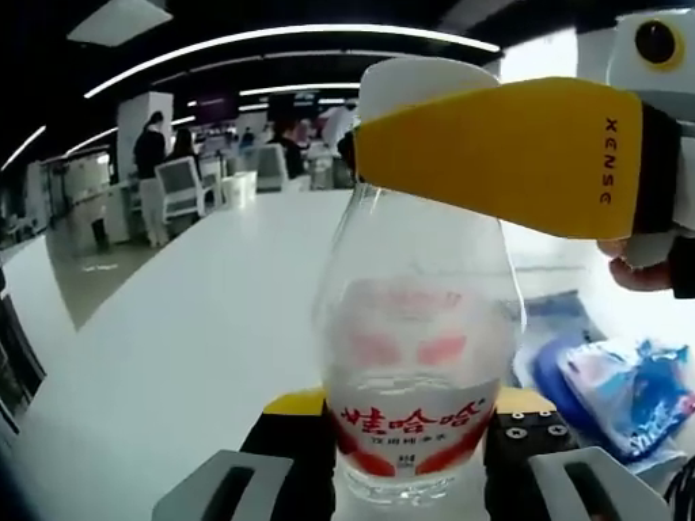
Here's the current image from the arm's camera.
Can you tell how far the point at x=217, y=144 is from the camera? 2.9 metres
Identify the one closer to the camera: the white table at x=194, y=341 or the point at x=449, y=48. the white table at x=194, y=341
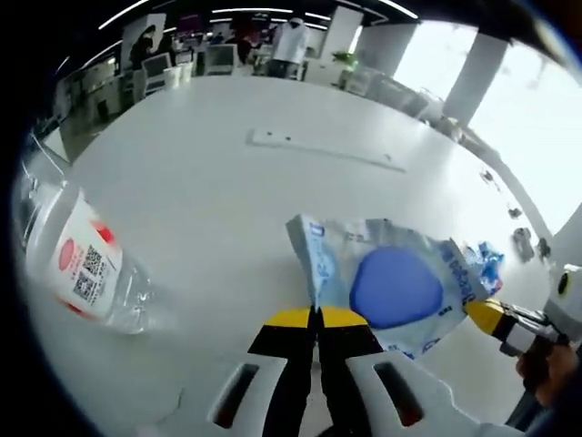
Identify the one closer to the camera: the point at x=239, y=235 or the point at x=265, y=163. the point at x=239, y=235
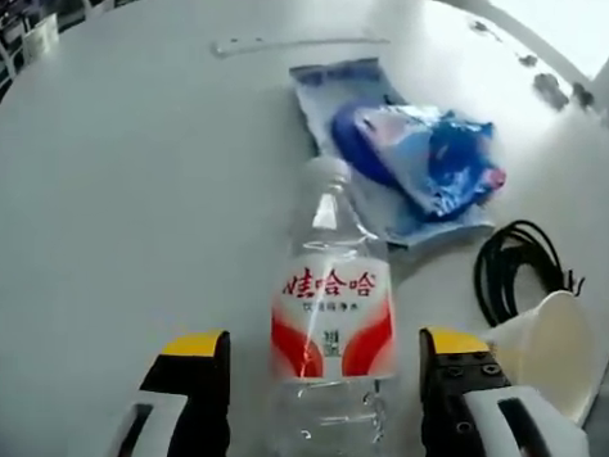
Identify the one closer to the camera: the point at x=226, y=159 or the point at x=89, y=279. the point at x=89, y=279
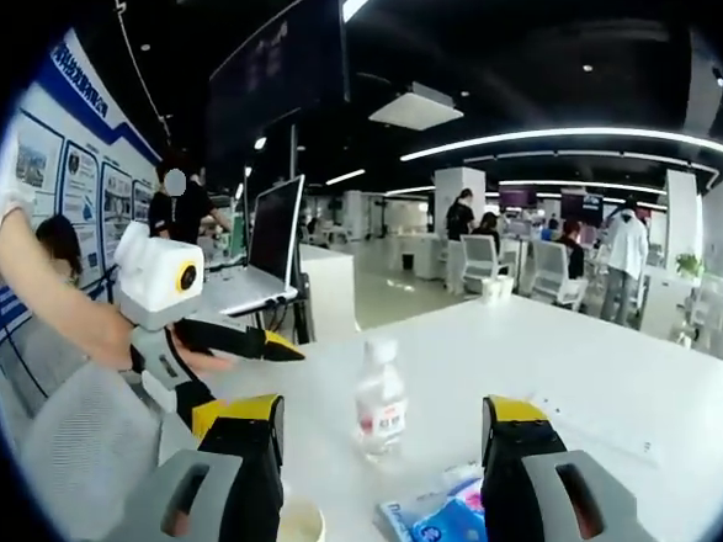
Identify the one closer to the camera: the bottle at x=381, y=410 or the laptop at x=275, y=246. the bottle
